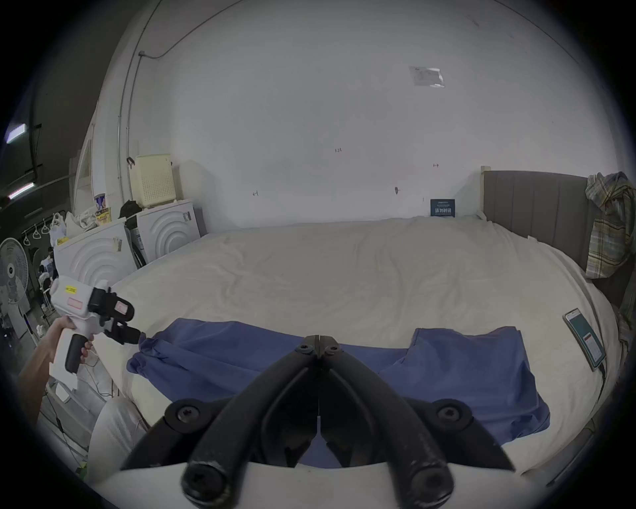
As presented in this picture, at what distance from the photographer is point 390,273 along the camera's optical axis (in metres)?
0.446

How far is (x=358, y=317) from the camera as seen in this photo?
1.067 feet

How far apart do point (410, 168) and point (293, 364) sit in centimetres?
121.2

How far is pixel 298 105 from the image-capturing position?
98.8cm

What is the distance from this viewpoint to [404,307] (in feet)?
1.067

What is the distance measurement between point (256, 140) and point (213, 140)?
449 mm

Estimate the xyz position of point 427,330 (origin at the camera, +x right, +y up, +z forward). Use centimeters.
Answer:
(17.0, -11.8, 24.6)

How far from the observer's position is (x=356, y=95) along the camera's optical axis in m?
0.881

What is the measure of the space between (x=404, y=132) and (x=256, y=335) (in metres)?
1.236

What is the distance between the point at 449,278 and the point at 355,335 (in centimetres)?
27.8

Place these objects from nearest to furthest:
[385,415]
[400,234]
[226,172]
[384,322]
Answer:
[385,415]
[384,322]
[400,234]
[226,172]

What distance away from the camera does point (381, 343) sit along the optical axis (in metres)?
0.261

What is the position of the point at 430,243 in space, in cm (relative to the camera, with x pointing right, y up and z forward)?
(40.1, 4.1, 59.4)

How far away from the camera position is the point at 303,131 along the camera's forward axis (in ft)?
3.451

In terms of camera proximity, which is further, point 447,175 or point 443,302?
point 447,175

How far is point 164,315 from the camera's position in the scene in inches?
14.52

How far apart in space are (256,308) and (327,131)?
1.108m

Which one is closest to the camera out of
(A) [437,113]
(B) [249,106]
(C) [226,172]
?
(A) [437,113]

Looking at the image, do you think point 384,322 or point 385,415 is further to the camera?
point 384,322

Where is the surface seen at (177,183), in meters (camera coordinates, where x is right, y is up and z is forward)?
(-1.406, 0.714, 1.460)

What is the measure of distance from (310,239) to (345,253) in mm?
250

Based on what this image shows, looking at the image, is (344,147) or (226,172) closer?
(344,147)

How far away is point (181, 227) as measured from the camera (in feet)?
4.009
